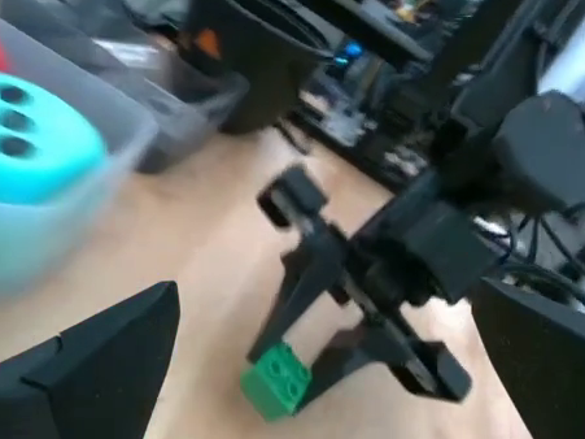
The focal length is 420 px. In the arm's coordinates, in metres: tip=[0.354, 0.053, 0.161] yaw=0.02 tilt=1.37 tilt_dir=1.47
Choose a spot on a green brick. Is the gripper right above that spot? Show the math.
Green brick: pixel (276, 378)
Where the gripper would land: below the picture
Gap right in the picture ~ 0.051 m
Gap up in the picture ~ 0.068 m
Picture right, in the arm's axes = (cos(yaw), sin(yaw)) = (cos(0.02), sin(0.02)) = (1.000, 0.020)
Picture up, in the arm's axes = (-sin(yaw), cos(yaw)) = (-0.020, 1.000)
Move = gap right * picture right + gap up * picture up = 0.051 * (1.000, 0.020) + 0.068 * (-0.020, 1.000) = (0.050, 0.069) m
New position = tip + move = (0.354, 0.053) + (0.050, 0.069) = (0.404, 0.122) m
Length of the move = sqrt(0.050**2 + 0.069**2) = 0.085 m
Lined up (within 0.02 m)? 0.085 >= 0.02, so no
